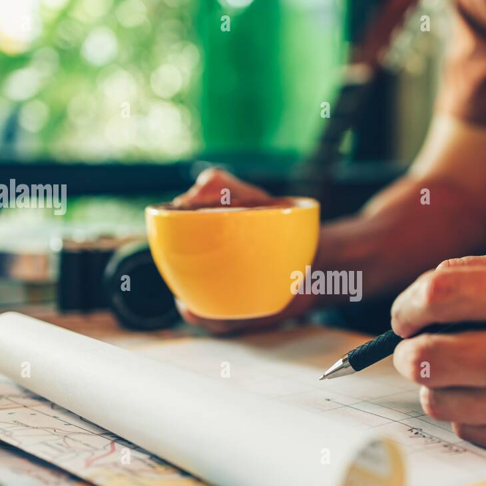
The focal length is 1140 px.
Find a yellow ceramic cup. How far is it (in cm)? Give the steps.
Location: (234, 255)
Opposite edges: (155, 261), (316, 246)
Size in the image = sqrt((316 - 155)**2 + (261 - 246)**2) = 162 px
Physical size ~ 8.2 cm
Distance = focal length * physical size / size in the image = 1140 * 8.2 / 162 = 57.7 cm
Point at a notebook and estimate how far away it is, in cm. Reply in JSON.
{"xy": [280, 429], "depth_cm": 40.2}
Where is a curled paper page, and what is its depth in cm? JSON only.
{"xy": [213, 431], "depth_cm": 41.4}
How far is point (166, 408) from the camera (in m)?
0.43
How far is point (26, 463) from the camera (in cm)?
44.5
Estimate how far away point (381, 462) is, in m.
0.40
